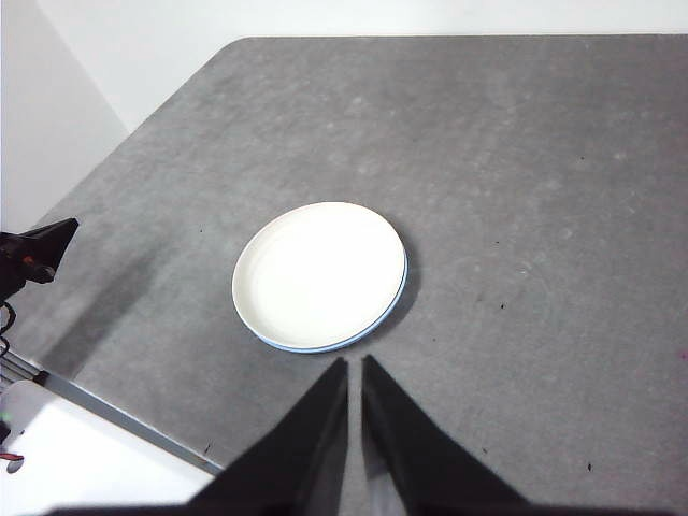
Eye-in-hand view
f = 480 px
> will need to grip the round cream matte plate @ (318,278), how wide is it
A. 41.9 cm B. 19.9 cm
B.
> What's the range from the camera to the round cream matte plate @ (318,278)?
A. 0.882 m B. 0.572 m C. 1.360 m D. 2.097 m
B.
